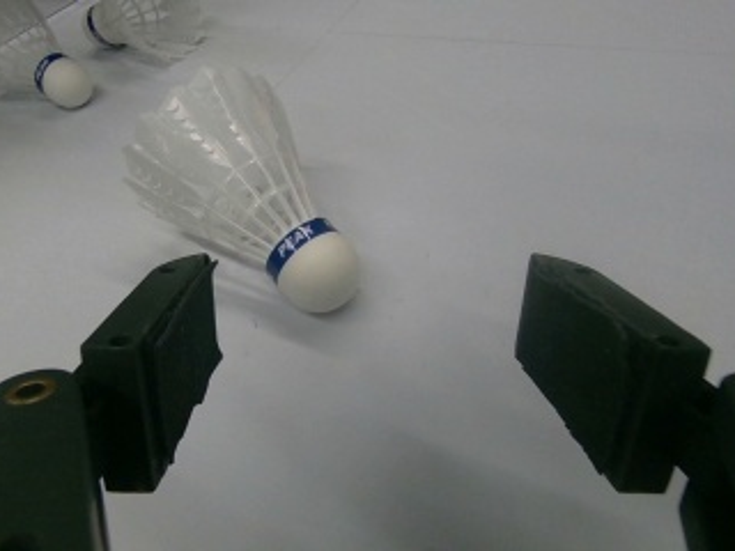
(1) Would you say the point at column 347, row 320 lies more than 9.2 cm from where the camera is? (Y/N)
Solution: Y
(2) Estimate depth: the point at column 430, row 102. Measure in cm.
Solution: ~23.4 cm
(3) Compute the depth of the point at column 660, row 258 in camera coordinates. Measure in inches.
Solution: ~6.4 in
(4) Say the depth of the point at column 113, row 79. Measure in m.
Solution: ~0.290 m
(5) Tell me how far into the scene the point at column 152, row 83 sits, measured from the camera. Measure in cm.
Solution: ~28.0 cm
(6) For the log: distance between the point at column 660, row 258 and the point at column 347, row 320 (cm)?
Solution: ~9.9 cm
